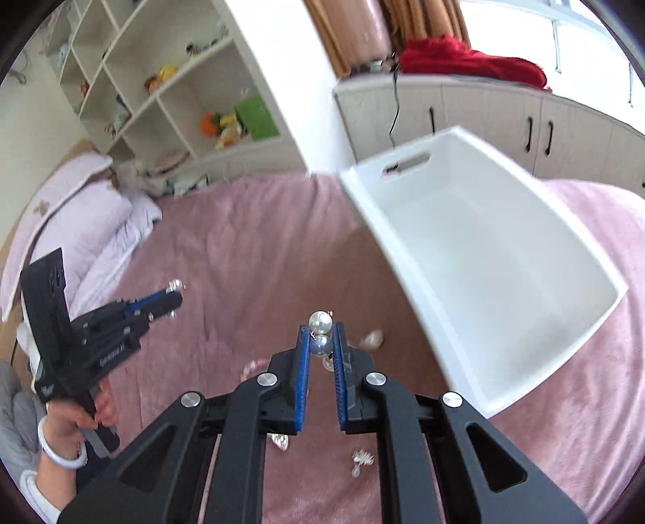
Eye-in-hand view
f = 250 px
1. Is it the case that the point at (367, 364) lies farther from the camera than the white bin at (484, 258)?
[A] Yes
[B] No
[B] No
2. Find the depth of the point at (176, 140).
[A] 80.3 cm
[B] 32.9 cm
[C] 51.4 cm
[A] 80.3 cm
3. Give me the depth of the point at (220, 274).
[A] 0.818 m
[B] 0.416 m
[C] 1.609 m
[B] 0.416 m
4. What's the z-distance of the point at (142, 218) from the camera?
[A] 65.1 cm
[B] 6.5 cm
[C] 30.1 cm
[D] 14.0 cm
[A] 65.1 cm
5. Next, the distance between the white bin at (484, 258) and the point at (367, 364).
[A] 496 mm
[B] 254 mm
[B] 254 mm
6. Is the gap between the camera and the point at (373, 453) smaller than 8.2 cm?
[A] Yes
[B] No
[B] No
